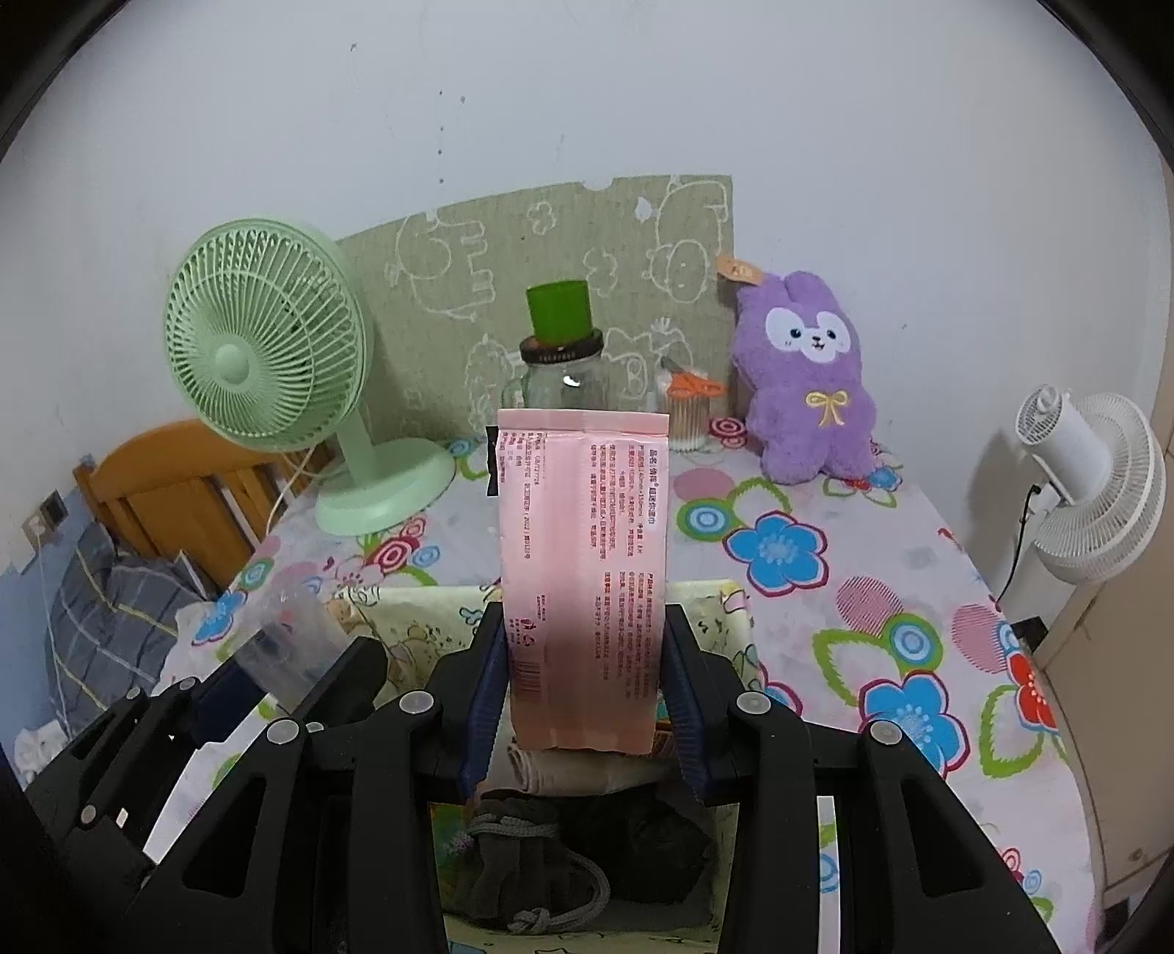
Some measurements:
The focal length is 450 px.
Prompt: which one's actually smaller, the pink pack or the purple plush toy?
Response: the pink pack

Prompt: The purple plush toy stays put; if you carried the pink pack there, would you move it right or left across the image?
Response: right

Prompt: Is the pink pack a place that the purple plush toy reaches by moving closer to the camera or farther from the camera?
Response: closer

